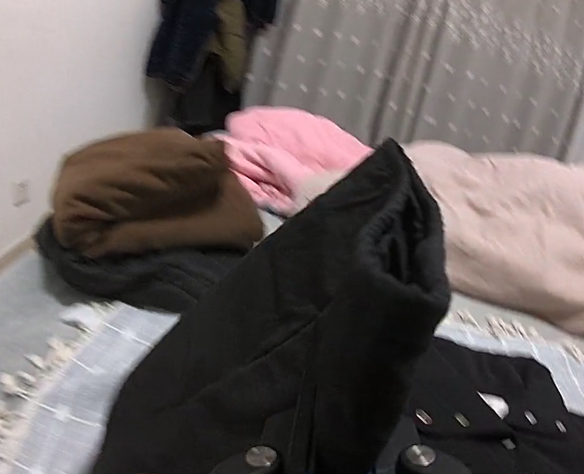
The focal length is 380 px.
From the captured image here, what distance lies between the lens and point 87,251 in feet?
1.36

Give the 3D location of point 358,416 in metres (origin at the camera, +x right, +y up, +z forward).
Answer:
(0.013, -0.037, 0.073)

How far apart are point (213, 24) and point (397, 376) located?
1.75 meters

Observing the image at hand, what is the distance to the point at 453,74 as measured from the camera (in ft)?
5.78

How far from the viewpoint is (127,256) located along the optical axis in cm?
44.4

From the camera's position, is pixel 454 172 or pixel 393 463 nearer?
pixel 393 463

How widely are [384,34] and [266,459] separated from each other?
6.720ft

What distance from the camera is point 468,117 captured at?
1.83m

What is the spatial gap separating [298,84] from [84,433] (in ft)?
6.12

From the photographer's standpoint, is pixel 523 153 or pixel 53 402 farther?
pixel 523 153

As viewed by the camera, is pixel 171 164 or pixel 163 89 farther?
pixel 163 89

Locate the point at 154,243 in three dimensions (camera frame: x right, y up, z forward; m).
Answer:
(-0.170, -0.004, 0.452)

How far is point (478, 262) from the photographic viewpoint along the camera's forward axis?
2.208 feet

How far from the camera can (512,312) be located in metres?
0.65

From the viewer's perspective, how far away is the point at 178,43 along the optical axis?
143.3 cm

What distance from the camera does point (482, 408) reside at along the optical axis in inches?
13.91

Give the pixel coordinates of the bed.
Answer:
(55,455)

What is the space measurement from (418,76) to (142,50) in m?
1.33
